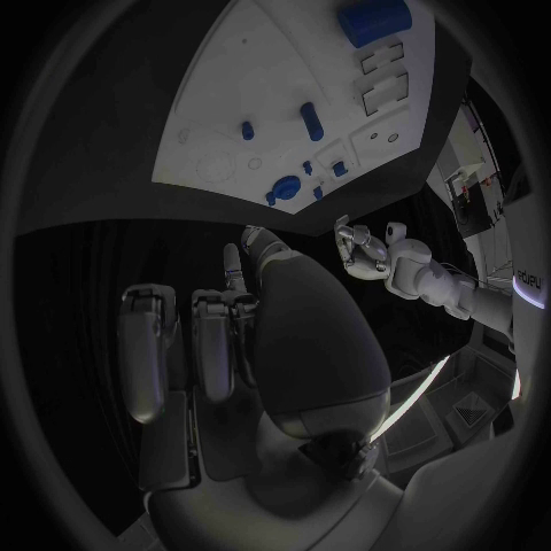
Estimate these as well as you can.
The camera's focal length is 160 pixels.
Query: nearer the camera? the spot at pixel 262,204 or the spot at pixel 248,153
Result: The spot at pixel 248,153
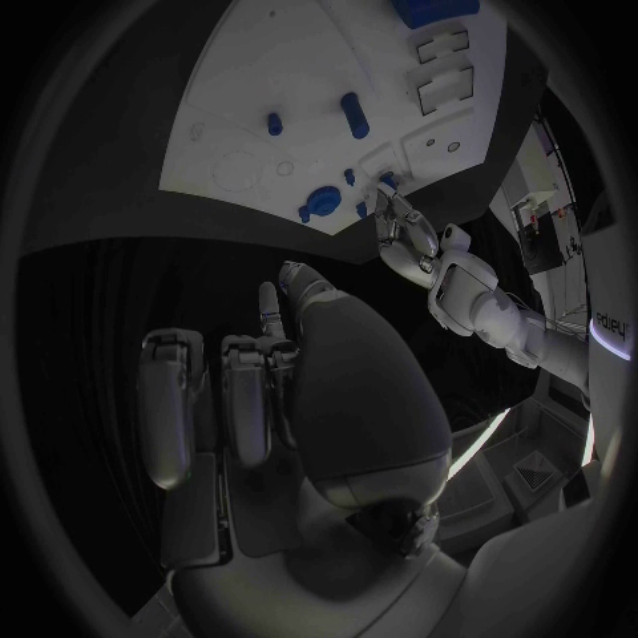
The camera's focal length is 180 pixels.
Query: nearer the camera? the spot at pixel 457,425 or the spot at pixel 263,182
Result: The spot at pixel 263,182
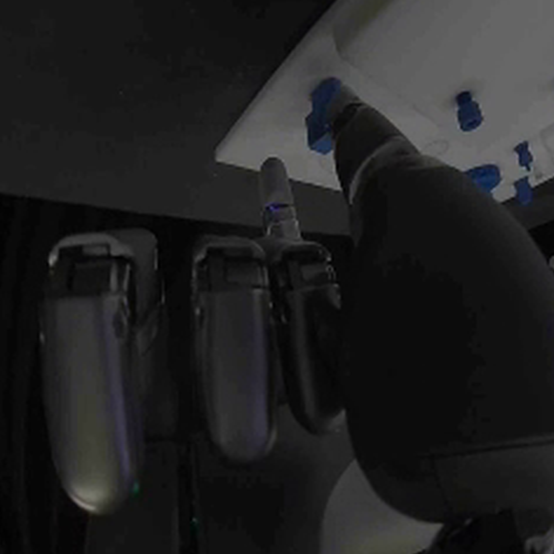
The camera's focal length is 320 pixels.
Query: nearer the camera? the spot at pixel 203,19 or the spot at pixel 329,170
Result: The spot at pixel 203,19
